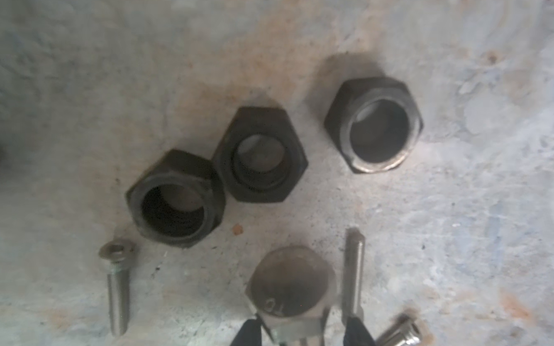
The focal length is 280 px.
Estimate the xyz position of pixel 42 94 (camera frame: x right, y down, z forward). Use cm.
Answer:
(-5.4, -1.7, 7.2)

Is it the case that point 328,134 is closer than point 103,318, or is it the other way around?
point 328,134

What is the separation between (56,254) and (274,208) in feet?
0.21

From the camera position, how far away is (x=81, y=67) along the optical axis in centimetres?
6.9

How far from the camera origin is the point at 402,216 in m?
0.09

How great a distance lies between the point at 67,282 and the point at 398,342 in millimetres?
120

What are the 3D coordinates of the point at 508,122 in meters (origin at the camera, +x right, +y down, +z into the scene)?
(0.070, -0.014, 0.076)

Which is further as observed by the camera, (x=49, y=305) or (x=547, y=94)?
(x=49, y=305)

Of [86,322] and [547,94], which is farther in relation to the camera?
[86,322]

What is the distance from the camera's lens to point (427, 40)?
6.7cm

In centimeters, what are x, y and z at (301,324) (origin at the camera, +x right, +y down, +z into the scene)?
(0.8, 4.3, 8.5)

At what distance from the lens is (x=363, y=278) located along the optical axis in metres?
0.10

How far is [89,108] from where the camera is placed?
0.07m

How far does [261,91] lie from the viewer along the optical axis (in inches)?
2.83

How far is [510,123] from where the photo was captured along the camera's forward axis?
0.250ft

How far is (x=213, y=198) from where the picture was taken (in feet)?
0.24

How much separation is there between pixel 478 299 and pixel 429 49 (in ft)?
0.32

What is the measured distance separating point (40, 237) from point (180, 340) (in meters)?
0.06

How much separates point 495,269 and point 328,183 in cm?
7.9

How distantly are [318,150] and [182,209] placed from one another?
4.2 centimetres

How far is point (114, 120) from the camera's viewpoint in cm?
7.5
